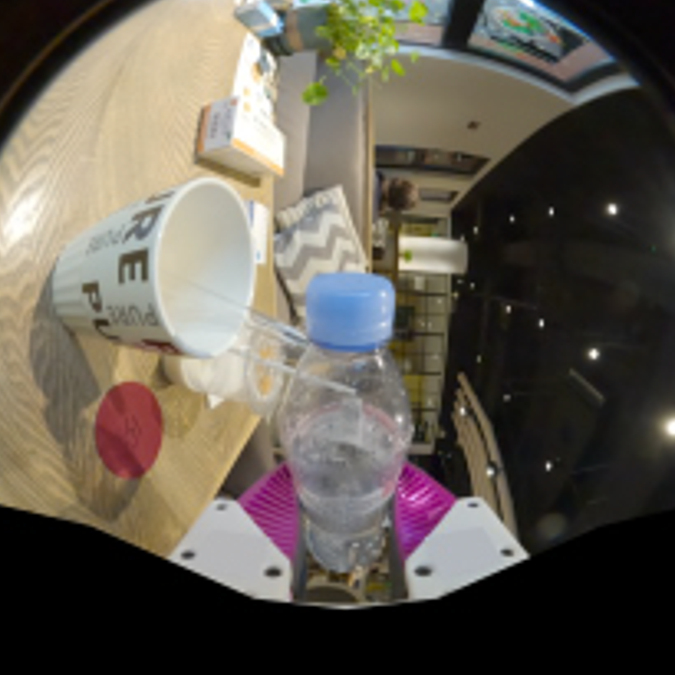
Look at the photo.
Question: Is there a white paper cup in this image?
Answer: Yes

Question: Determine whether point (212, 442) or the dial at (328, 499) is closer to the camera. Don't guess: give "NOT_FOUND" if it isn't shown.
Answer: NOT_FOUND

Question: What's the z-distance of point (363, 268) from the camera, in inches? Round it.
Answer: 53 in

